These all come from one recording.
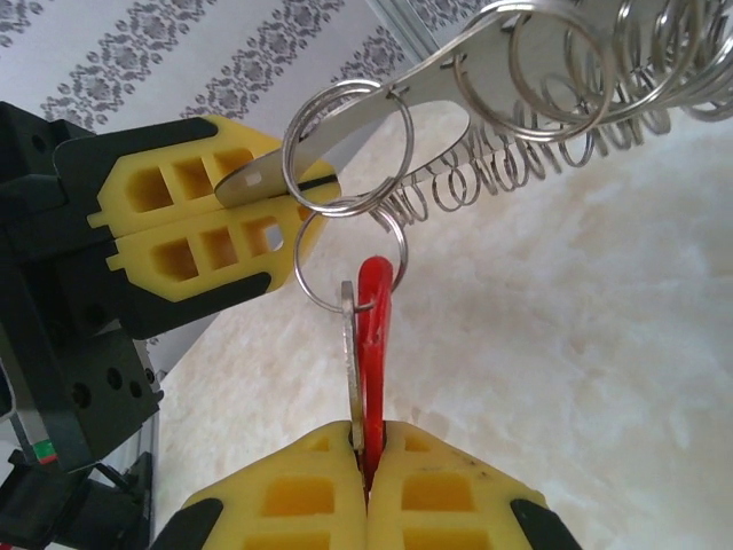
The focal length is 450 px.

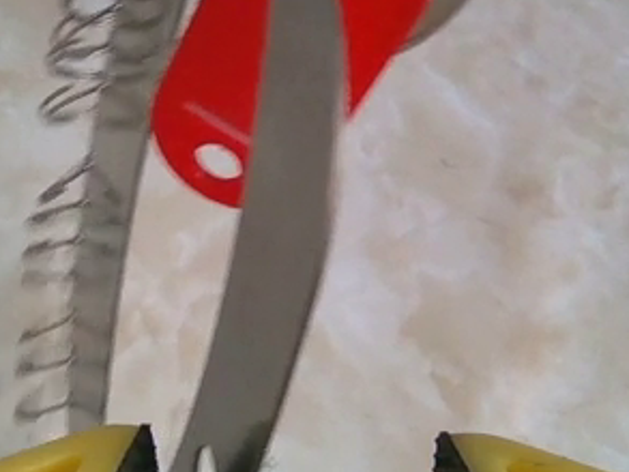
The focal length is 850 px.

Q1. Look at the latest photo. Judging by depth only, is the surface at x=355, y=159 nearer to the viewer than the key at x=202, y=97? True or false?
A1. false

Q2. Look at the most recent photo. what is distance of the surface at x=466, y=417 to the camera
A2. 11.3 inches

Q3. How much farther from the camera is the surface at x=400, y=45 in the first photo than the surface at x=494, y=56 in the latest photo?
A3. 15.8 inches

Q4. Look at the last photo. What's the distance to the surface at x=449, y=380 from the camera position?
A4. 11.4 inches

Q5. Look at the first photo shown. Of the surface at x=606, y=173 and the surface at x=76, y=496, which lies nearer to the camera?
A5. the surface at x=606, y=173

